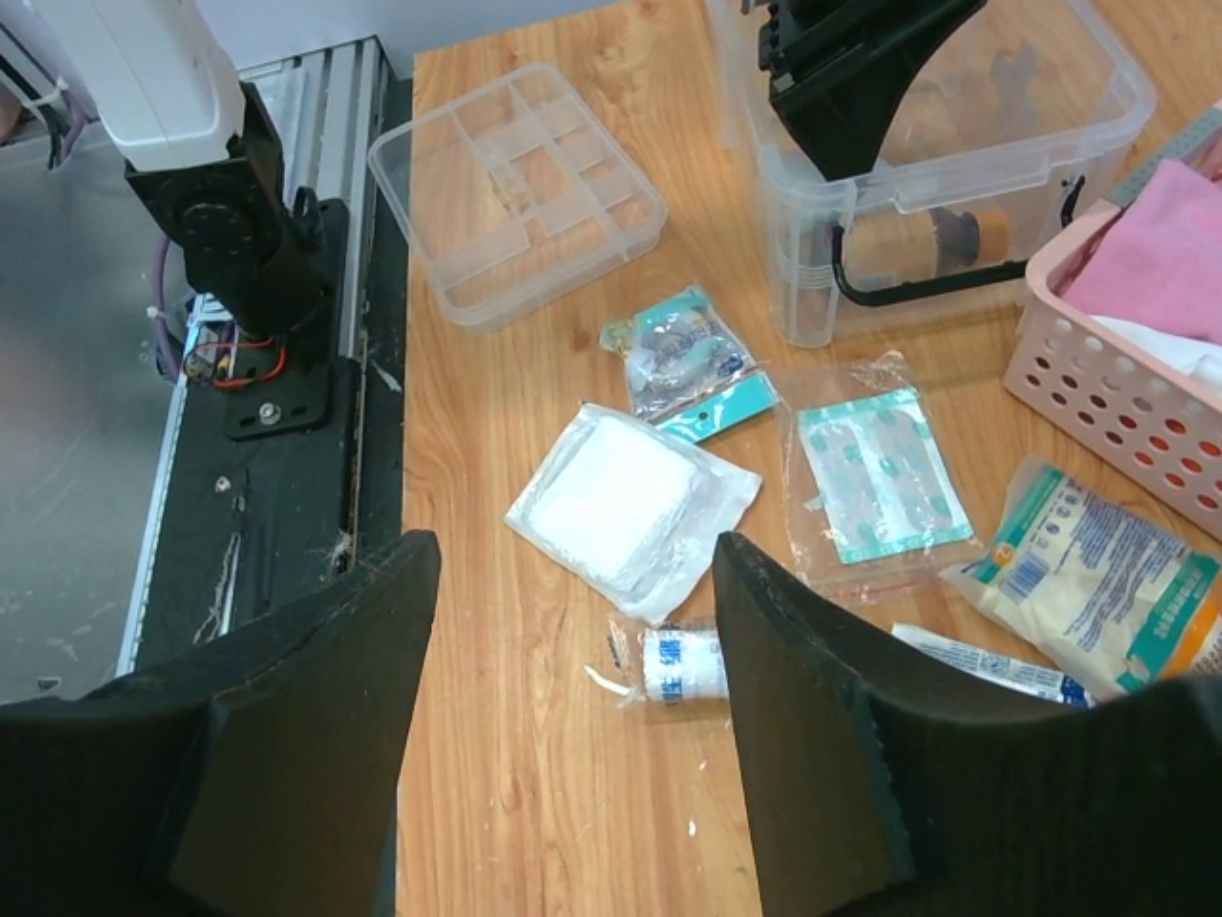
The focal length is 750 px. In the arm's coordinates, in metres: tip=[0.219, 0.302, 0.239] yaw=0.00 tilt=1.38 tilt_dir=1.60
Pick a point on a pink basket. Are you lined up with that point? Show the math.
Pink basket: pixel (1152, 421)
Spot straight below the gripper: (662, 731)
Offset right in the image ≈ 0.220 m
Offset up in the image ≈ 0.112 m
Image right, in the arm's axes = (cos(yaw), sin(yaw)) = (cos(0.00), sin(0.00)) = (1.000, 0.000)
Image up, in the arm's axes = (-sin(yaw), cos(yaw)) = (0.000, 1.000)
Move = offset right × image right + offset up × image up = 0.220 × (1.000, 0.000) + 0.112 × (0.000, 1.000) = (0.220, 0.112) m
New position = tip + move = (0.219, 0.302) + (0.220, 0.112) = (0.439, 0.414) m
Distance to move = √(0.220² + 0.112²) = 0.247 m
Lined up (within 0.02 m)? 0.247 ≥ 0.02, so no
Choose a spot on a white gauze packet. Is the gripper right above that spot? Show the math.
White gauze packet: pixel (625, 505)
Spot straight below the gripper: (662, 731)
Offset right in the image ≈ -0.015 m
Offset up in the image ≈ 0.109 m
Image right, in the arm's axes = (cos(yaw), sin(yaw)) = (cos(0.00), sin(0.00)) = (1.000, 0.000)
Image up, in the arm's axes = (-sin(yaw), cos(yaw)) = (0.000, 1.000)
Move = offset right × image right + offset up × image up = -0.015 × (1.000, 0.000) + 0.109 × (0.000, 1.000) = (-0.015, 0.109) m
New position = tip + move = (0.219, 0.302) + (-0.015, 0.109) = (0.204, 0.411) m
Distance to move = √((-0.015)² + 0.109²) = 0.110 m
Lined up (within 0.02 m)? 0.110 ≥ 0.02, so no
